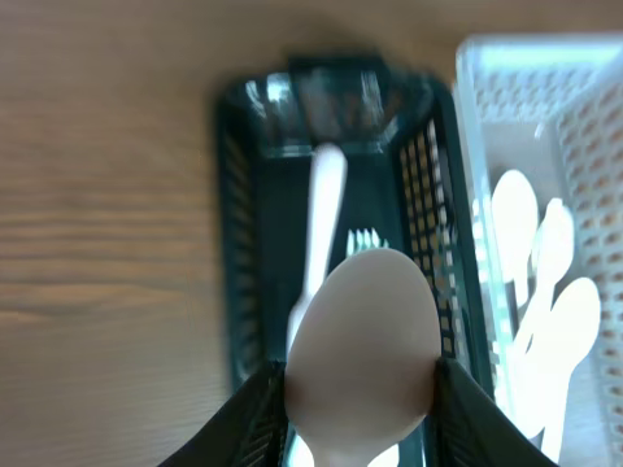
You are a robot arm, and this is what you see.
Q: Camera-to-surface at [431, 247] range? Answer in centimeters. A rough figure will do. Leave out the unit.
A: 25
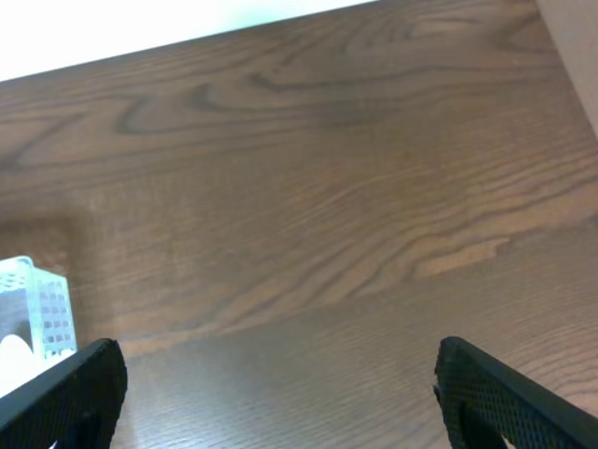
Q: Camera-to-surface at [201, 280] range? Answer in centimeters. A rough figure will do. Leave out the unit.
A: 44
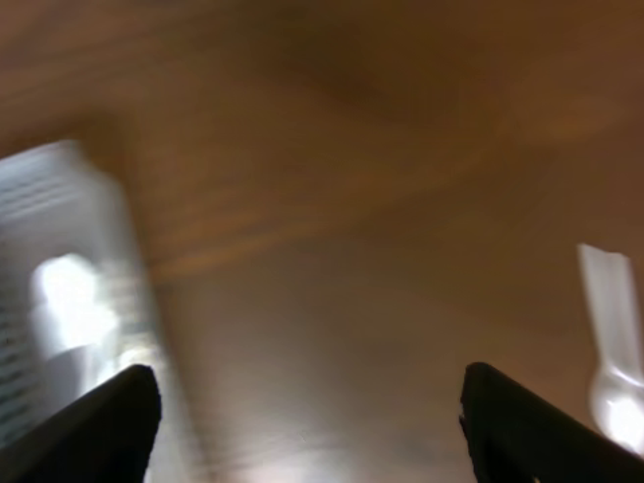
Q: Camera-to-surface at [451, 332] range? Answer in centimeters. A rough figure will do. Leave out the unit.
A: 38
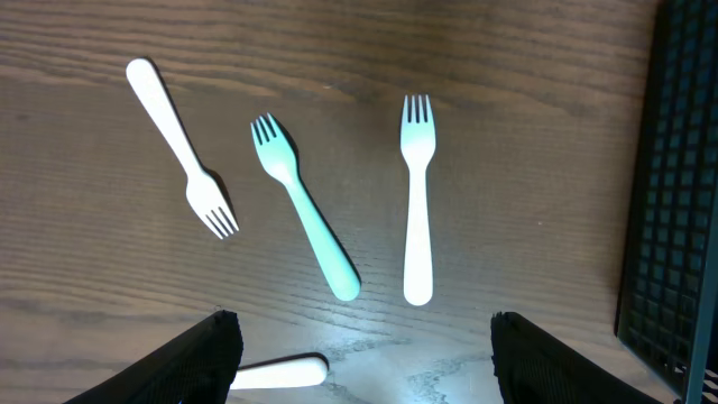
Q: Camera-to-surface at [120, 116] range? Answer in centimeters. A rough figure will do. Leave out the unit.
A: 30
